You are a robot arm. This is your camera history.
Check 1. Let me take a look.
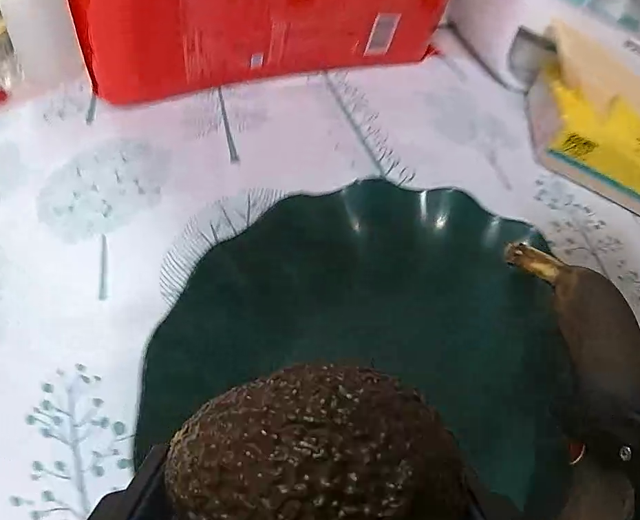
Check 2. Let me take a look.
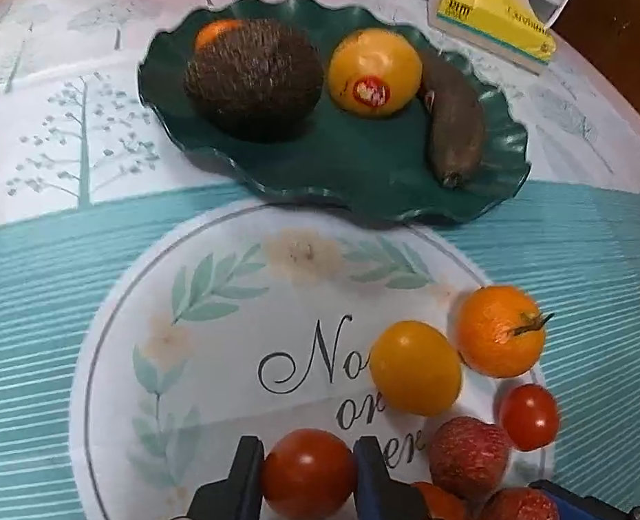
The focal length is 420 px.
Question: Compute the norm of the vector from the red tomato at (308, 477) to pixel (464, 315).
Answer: about 9.7 cm

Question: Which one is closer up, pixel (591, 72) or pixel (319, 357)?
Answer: pixel (319, 357)

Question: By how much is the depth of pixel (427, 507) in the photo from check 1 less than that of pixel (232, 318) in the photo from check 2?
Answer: 8.9 cm

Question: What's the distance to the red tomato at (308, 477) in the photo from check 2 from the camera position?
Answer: about 9.9 cm

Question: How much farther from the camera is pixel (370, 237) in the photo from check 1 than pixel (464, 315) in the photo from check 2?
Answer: 4.7 cm

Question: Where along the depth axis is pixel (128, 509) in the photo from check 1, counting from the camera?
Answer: about 7.2 cm

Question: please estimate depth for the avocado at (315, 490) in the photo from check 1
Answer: about 6.9 cm

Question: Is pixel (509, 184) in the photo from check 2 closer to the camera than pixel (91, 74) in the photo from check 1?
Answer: yes

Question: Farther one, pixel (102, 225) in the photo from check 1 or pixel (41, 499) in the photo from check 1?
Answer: pixel (102, 225) in the photo from check 1

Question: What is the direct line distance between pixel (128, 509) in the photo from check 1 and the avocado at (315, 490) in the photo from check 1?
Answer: about 4.2 cm

